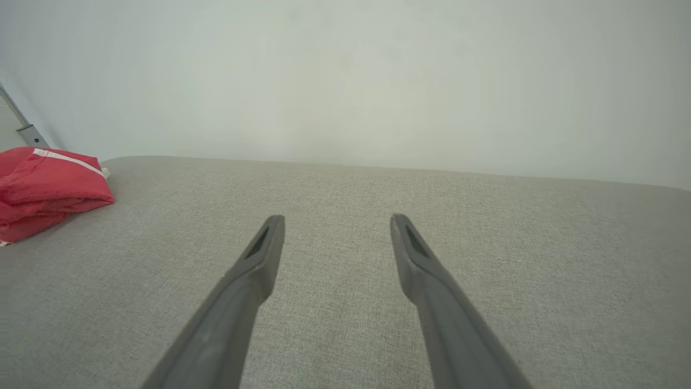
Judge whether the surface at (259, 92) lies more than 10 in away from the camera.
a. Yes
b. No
a

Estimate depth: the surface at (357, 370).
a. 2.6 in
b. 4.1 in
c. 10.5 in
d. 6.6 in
d

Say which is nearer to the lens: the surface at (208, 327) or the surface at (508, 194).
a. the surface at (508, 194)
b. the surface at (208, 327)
b

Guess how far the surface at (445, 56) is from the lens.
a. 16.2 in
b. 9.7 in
a

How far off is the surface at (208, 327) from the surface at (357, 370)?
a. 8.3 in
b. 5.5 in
b

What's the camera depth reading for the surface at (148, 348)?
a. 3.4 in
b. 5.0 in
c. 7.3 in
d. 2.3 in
c

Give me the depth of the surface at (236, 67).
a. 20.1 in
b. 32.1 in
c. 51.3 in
a

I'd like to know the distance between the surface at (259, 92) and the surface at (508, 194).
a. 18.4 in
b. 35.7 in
a

